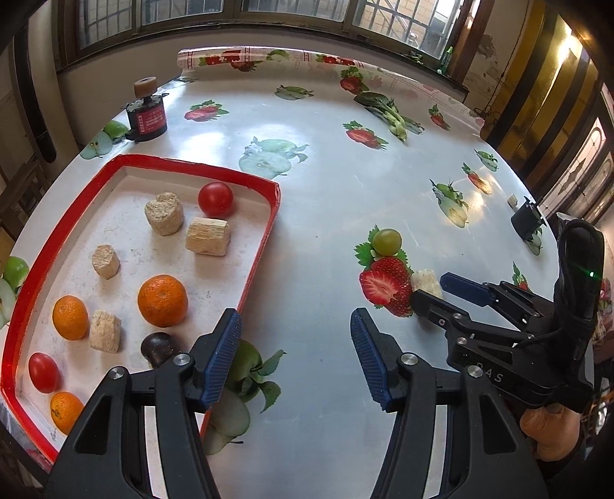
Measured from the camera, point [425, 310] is 6.2 inches away.
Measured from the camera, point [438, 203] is 11.1 inches away.
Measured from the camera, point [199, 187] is 8.7 inches away.
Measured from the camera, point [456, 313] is 5.1 inches away.
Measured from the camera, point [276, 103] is 14.5 inches away.
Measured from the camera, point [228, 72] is 16.6 inches away.
